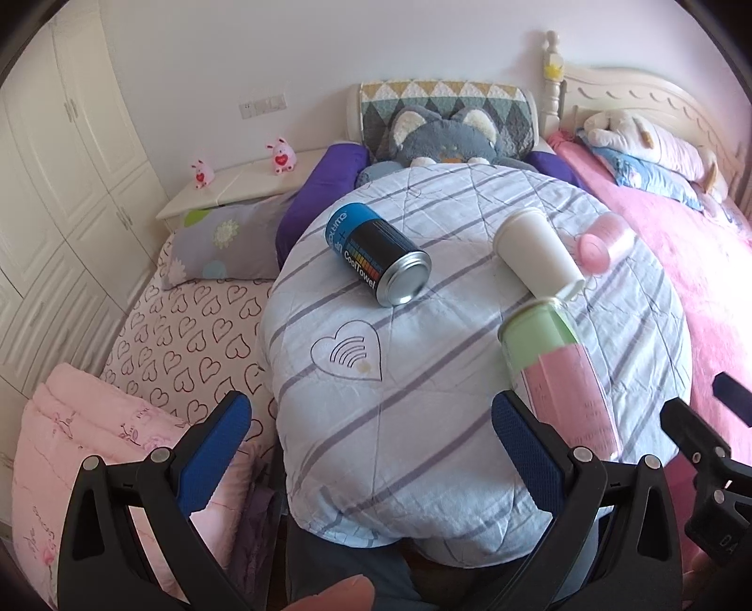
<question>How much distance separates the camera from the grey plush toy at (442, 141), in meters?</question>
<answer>0.816 m</answer>
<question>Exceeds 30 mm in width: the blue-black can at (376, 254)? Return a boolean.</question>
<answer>true</answer>
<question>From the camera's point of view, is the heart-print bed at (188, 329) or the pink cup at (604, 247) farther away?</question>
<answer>the heart-print bed</answer>
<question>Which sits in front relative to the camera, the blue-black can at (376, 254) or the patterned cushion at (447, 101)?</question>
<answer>the blue-black can</answer>
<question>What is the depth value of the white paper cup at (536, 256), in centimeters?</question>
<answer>24.2 cm</answer>
